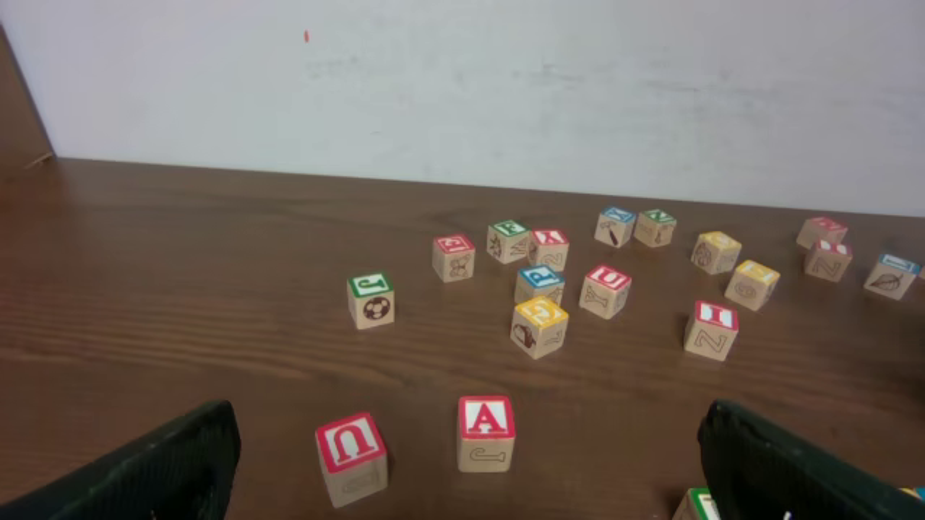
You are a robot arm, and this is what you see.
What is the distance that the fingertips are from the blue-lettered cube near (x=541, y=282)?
About 293 millimetres
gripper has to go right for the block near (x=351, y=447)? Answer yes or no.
No
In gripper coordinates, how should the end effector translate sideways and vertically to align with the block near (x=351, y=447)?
Left 58 millimetres, down 121 millimetres
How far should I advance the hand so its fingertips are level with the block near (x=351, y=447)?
About 104 millimetres
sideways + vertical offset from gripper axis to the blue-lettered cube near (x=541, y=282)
Right 61 millimetres, down 111 millimetres
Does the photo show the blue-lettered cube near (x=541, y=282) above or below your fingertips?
Above
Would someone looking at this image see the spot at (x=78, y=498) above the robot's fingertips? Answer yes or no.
No
